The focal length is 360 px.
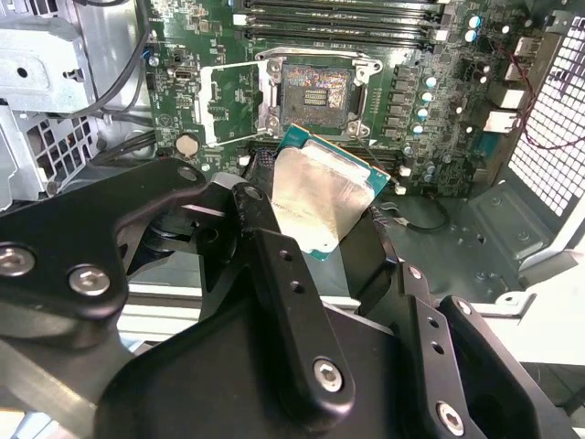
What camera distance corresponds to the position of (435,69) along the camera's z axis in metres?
0.292

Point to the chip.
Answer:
(315,196)

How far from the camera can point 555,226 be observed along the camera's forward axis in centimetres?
24.1

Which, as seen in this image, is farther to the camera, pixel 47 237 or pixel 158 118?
pixel 158 118

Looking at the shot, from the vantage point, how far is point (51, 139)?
28.1 cm

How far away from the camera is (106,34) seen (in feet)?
0.970

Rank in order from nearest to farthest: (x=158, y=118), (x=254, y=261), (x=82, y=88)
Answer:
(x=254, y=261), (x=82, y=88), (x=158, y=118)

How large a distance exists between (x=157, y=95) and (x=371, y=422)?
0.312m

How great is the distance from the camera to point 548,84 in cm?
25.6

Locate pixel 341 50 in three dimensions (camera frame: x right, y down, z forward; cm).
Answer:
(4.0, -13.2, 28.5)

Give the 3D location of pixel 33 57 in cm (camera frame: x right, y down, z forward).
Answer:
(-15.6, -9.7, 21.7)

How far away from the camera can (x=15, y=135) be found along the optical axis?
0.815ft

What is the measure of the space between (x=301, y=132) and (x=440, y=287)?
0.602ft

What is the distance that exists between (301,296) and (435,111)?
28.7 centimetres

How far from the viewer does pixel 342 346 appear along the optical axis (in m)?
0.077

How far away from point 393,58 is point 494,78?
84 millimetres

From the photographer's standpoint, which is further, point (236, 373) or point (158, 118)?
point (158, 118)

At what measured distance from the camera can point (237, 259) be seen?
0.095m
